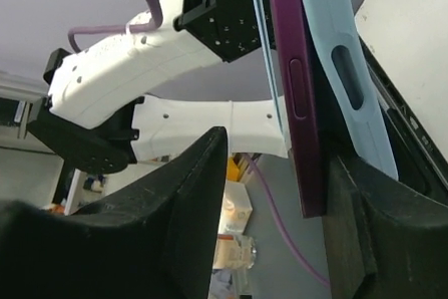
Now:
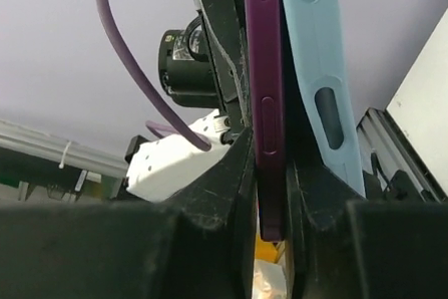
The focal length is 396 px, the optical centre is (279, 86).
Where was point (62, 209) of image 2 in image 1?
on the gripper
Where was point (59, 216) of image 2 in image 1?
on the gripper
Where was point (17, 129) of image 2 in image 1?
out of view
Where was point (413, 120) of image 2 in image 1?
[380, 35]
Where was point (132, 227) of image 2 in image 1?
on the gripper
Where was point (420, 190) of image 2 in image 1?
[386, 108]
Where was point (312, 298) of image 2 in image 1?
on the gripper
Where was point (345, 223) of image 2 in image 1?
on the gripper
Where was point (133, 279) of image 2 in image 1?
on the gripper
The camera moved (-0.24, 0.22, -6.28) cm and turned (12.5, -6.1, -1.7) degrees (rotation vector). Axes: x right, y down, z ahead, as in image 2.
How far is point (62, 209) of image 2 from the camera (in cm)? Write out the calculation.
Same point in image 1: it moves with the camera, so can't triangulate
Depth ≈ 3.3 cm
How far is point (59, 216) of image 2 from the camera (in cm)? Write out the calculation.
Same point in image 1: it moves with the camera, so can't triangulate
Depth ≈ 3.3 cm
